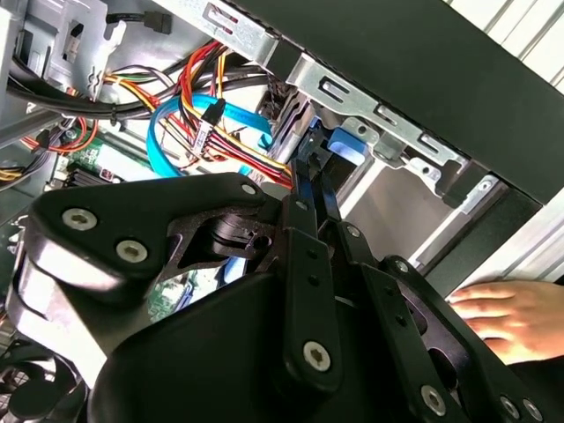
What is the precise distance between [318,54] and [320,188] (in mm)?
53

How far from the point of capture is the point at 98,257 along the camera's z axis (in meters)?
0.066

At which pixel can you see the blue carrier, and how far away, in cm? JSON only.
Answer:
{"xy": [345, 145], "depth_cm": 14.6}

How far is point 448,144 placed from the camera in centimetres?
14.1

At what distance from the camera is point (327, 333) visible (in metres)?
0.071

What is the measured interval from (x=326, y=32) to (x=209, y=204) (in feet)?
0.233

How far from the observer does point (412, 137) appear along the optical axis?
139 millimetres

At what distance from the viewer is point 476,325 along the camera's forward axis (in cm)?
37.1

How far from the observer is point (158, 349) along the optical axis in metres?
0.061

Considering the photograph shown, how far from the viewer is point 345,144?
0.478 ft

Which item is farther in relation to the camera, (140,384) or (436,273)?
(436,273)

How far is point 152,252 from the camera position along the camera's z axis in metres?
0.073

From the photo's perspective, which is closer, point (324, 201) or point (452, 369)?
point (452, 369)

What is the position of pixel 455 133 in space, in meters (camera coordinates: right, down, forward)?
(0.067, -0.029, 0.133)

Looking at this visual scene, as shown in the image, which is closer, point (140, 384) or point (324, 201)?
point (140, 384)

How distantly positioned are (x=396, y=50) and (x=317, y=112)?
0.050m

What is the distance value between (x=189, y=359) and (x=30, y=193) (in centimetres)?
35.2

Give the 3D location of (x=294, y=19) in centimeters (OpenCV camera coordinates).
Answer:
(0.5, -6.3, 11.5)
